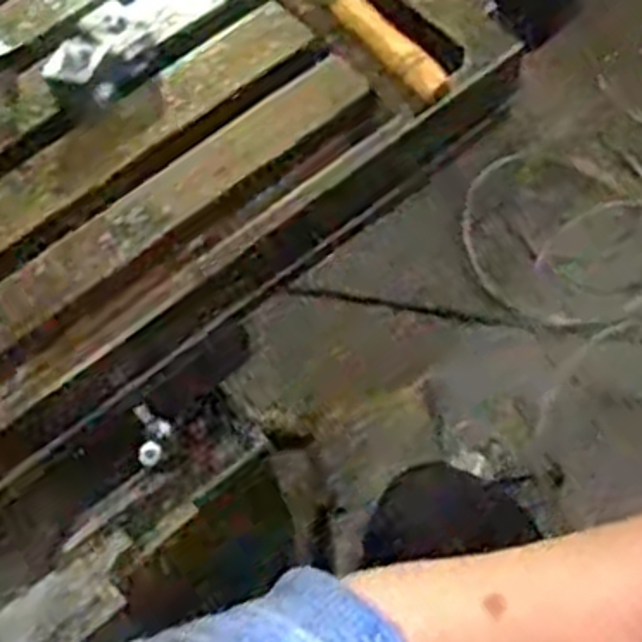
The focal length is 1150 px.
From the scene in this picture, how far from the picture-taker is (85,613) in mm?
630

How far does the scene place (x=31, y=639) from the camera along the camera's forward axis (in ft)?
2.021

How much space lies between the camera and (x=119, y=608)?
634 millimetres

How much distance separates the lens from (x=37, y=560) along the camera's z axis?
621 mm

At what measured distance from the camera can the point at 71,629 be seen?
24.65 inches

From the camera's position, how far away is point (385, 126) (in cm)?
60.2

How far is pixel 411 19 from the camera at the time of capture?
59.8cm

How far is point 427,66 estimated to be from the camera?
1.830 ft

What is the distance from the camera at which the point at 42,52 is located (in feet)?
1.877
